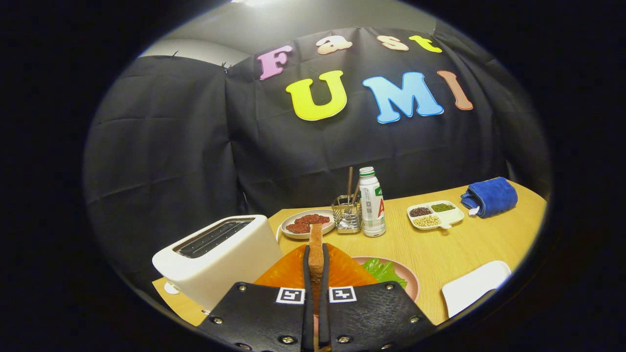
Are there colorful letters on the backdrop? Yes, on the black cloth.
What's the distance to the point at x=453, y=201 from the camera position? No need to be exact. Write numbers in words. Thirty-nine centimetres
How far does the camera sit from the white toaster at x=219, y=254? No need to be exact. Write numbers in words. Fourteen centimetres
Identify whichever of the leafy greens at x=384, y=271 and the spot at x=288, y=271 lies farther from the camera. The leafy greens
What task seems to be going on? The gripper seems to be handling a slice of bread, perhaps to make toast or a sandwich.
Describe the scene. A gripper with black-and-white markers holds what looks like a slice of bread over a light wooden table. Around it are a white toaster, a plate of reddish food, a wire basket, a white bottle, green leaves on a plate, a divided dish and a blue towel. Behind the table, a black cloth carries colorful letters reading "Fast UMI".
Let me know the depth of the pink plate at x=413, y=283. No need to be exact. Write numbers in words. Sixteen centimetres
